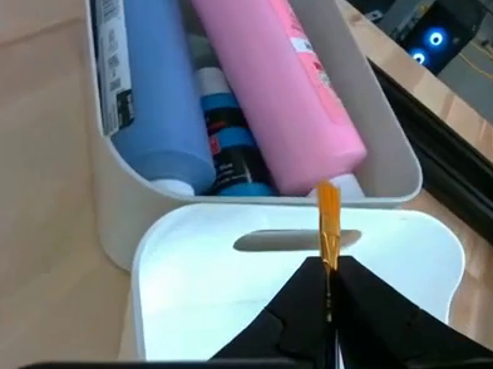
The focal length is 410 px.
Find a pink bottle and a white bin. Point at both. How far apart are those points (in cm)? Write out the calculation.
Pink bottle: at (296, 114), depth: about 19.7 cm
White bin: at (132, 205), depth: about 13.4 cm
Difference across the image: about 7.0 cm
Depth difference = 19.7 - 13.4 = 6.3 cm
Total distance = sqrt(difference across the image^2 + depth difference^2) = sqrt(7.0^2 + 6.3^2) = 9.4 cm
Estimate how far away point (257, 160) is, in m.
0.209
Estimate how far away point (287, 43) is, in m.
0.207
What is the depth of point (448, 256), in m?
0.180
